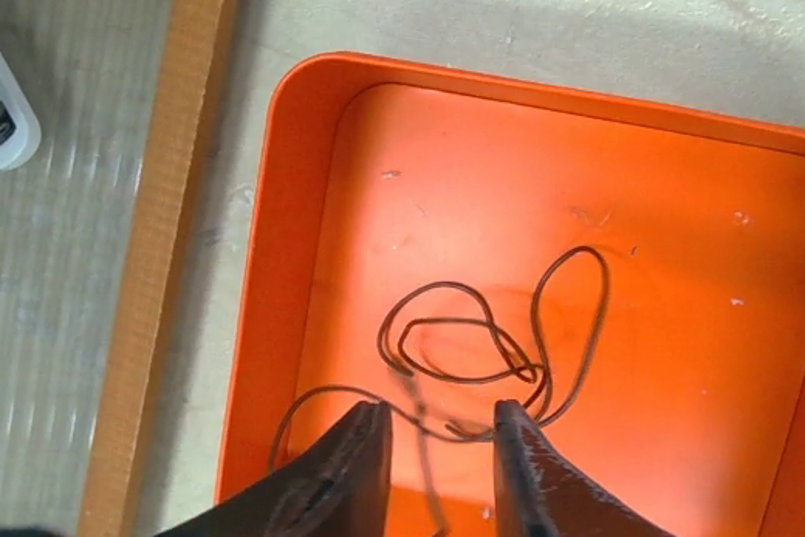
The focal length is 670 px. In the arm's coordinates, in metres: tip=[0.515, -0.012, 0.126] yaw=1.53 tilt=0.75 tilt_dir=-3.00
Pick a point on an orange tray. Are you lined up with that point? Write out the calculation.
Orange tray: at (445, 172)
Spot straight below the gripper: (499, 343)
Error right in the image: about -0.020 m
Error up in the image: about 0.063 m
Image right, in the arm's axes = (cos(yaw), sin(yaw)) = (cos(1.53), sin(1.53)) = (0.041, 0.999)
Image up, in the arm's axes = (-sin(yaw), cos(yaw)) = (-0.999, 0.041)
Move = error right * image right + error up * image up = -0.020 * (0.041, 0.999) + 0.063 * (-0.999, 0.041) = (-0.064, -0.017) m
Goal = tip + move = (0.515, -0.012) + (-0.064, -0.017) = (0.451, -0.029) m
Distance to move = sqrt((-0.064)^2 + (-0.017)^2) = 0.066 m
Lined up (within 0.02 m)? 0.066 >= 0.02, so no
